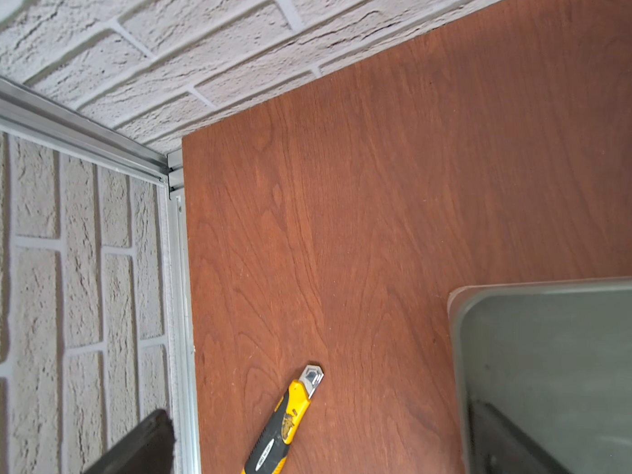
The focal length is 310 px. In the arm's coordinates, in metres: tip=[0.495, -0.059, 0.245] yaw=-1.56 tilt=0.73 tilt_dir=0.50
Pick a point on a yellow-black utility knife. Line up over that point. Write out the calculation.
Yellow-black utility knife: at (278, 438)
Spot straight below the gripper: (412, 332)
Error right in the image ≈ -0.143 m
Error up in the image ≈ -0.106 m
Image right, in the arm's axes = (cos(yaw), sin(yaw)) = (cos(-1.56), sin(-1.56)) = (0.011, -1.000)
Image up, in the arm's axes = (-sin(yaw), cos(yaw)) = (1.000, 0.011)
Move = error right × image right + error up × image up = -0.143 × (0.011, -1.000) + (-0.106) × (1.000, 0.011) = (-0.108, 0.142) m
Goal = tip + move = (0.495, -0.059) + (-0.108, 0.142) = (0.387, 0.083) m
Length of the move = √((-0.108)² + 0.142²) = 0.178 m
Already lined up (within 0.02 m)? 0.178 ≥ 0.02, so no
